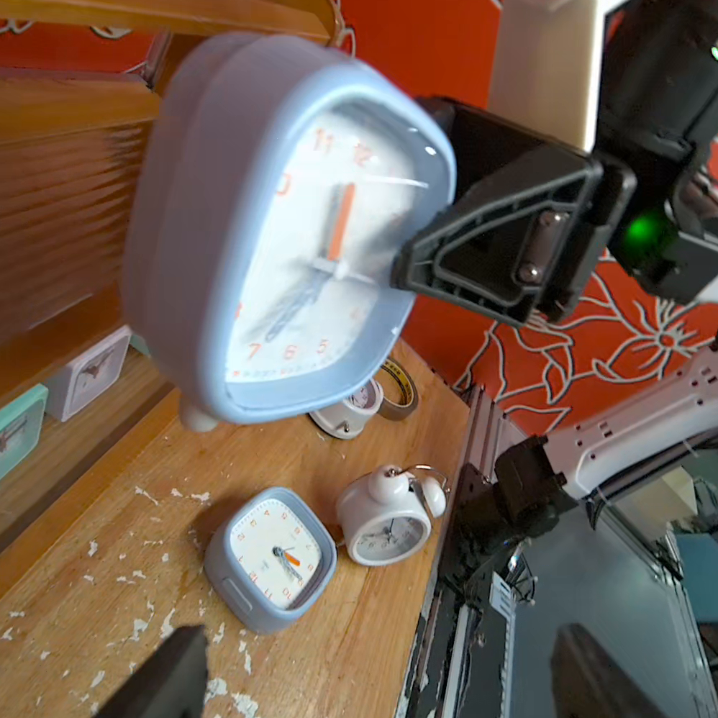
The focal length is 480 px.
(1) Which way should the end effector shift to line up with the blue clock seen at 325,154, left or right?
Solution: From what I can see, left.
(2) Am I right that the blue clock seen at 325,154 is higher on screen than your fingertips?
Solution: Yes.
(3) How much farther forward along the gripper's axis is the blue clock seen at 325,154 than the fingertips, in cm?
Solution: The blue clock seen at 325,154: 7.9 cm.
